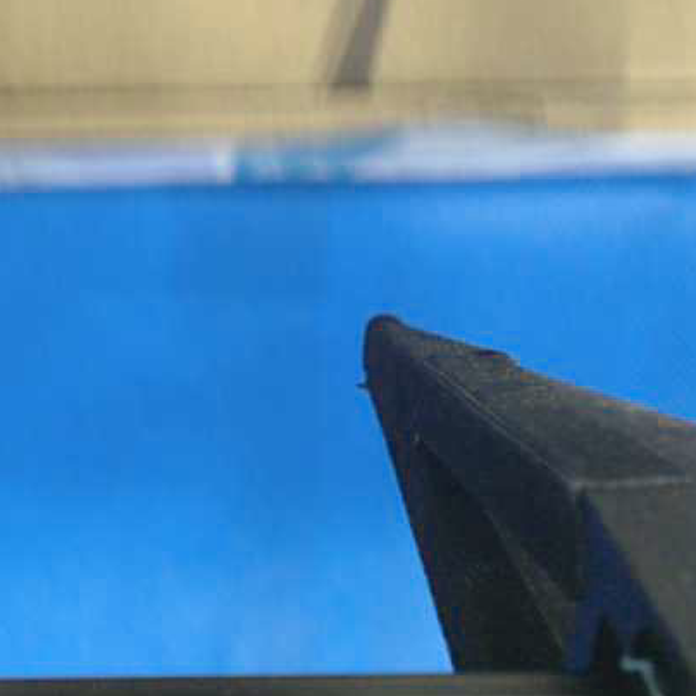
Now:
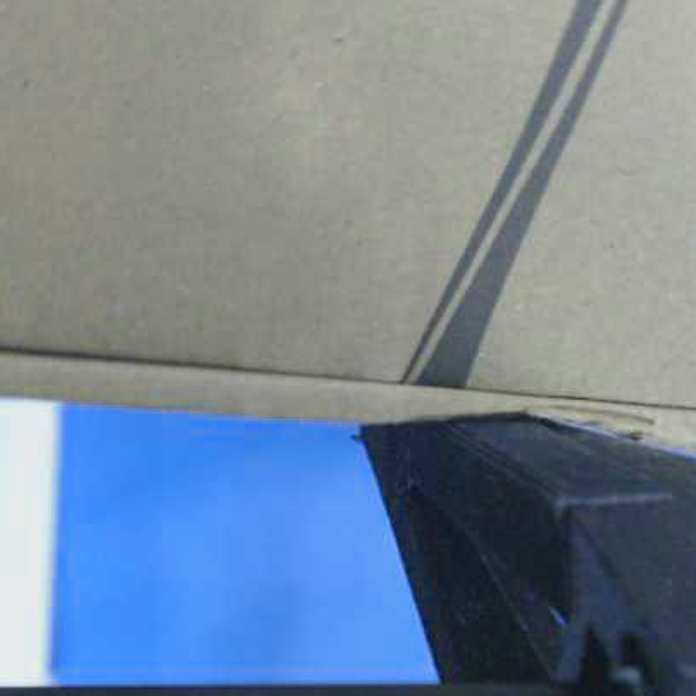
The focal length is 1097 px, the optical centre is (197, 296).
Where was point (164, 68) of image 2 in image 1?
out of view
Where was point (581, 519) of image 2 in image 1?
on the gripper
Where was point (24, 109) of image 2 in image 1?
out of view
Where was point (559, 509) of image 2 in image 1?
on the gripper
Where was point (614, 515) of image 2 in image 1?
on the gripper
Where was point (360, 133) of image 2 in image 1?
out of view
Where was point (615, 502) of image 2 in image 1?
on the gripper
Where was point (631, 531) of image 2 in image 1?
on the gripper
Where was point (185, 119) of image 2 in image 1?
out of view
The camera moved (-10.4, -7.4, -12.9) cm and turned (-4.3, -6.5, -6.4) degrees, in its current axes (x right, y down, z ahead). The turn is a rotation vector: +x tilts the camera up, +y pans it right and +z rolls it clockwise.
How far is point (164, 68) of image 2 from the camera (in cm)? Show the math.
In image 1: out of view, so can't triangulate
Estimated depth ~ 11.6 cm
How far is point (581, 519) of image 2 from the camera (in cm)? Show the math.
In image 1: it moves with the camera, so can't triangulate
Estimated depth ~ 8.7 cm
